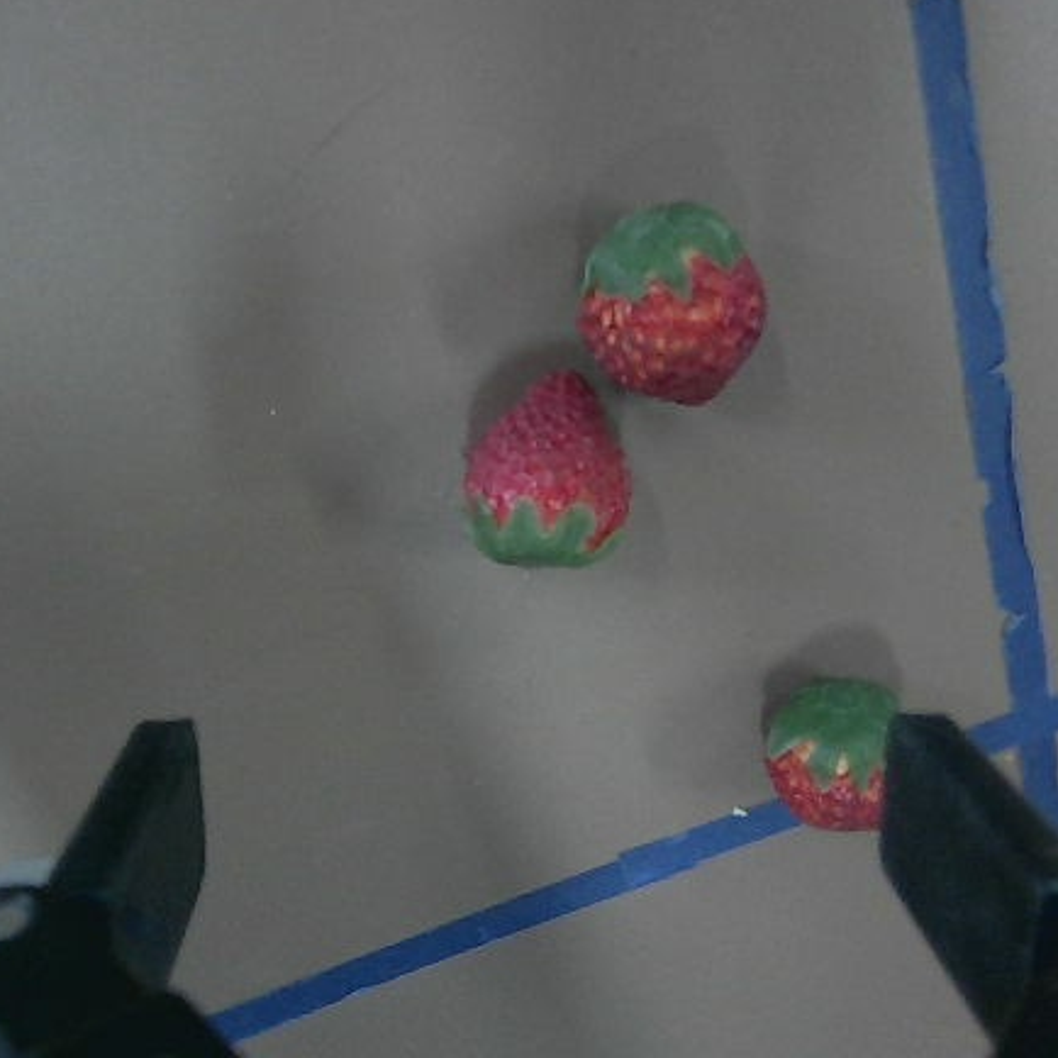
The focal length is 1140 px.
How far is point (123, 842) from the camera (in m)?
0.114
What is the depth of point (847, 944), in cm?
27.8
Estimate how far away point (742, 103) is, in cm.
20.4
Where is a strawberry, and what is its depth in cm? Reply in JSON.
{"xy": [669, 291], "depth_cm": 18.6}
